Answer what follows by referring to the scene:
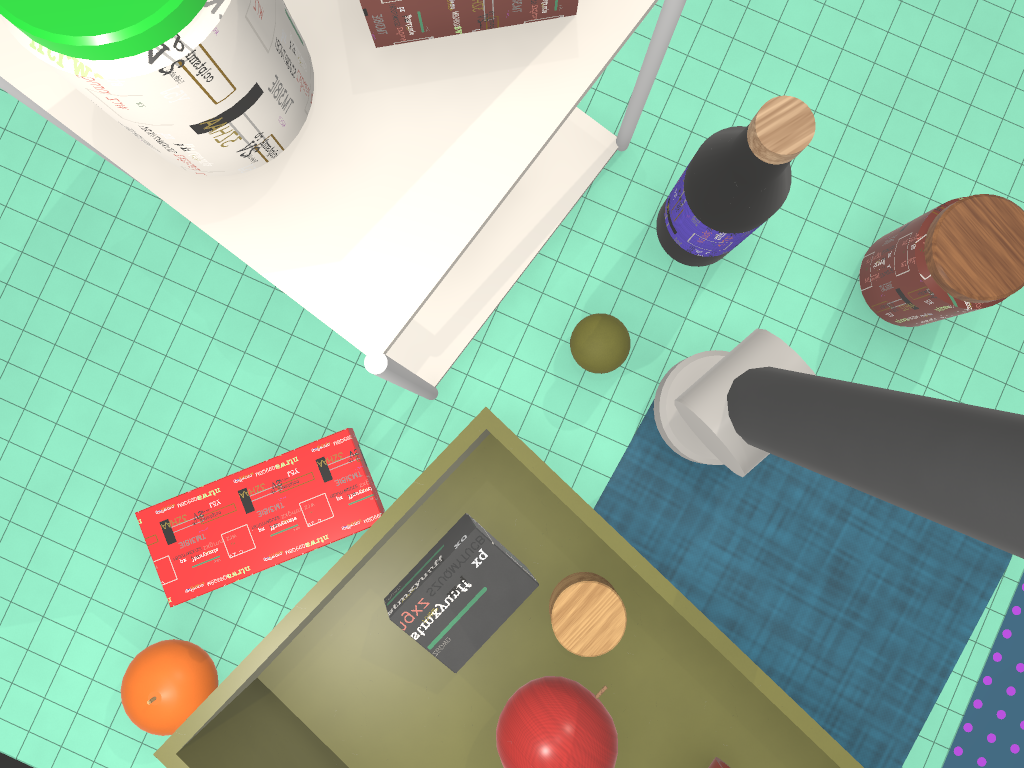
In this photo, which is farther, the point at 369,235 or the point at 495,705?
the point at 495,705

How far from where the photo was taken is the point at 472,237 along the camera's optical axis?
42.2cm

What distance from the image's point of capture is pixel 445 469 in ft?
1.741

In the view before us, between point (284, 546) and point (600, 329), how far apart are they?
0.267m

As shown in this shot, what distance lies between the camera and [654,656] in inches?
27.15

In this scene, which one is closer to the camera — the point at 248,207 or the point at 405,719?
the point at 248,207

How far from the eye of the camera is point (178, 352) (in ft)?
2.319

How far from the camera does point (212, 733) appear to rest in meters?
0.572

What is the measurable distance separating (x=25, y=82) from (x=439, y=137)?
0.603 feet

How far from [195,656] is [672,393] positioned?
1.220 feet

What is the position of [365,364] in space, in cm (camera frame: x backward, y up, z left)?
(-41.8, 0.8, 6.3)

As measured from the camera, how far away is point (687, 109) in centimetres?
71.7

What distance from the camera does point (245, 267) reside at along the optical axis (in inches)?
27.96

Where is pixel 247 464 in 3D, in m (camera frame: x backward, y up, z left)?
(-0.702, -0.058, 0.192)

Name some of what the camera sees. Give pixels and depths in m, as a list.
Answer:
- box (260, 516): 0.678 m

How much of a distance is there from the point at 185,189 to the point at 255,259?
44 millimetres

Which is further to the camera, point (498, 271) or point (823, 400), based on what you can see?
point (498, 271)

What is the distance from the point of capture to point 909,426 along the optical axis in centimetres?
36.7
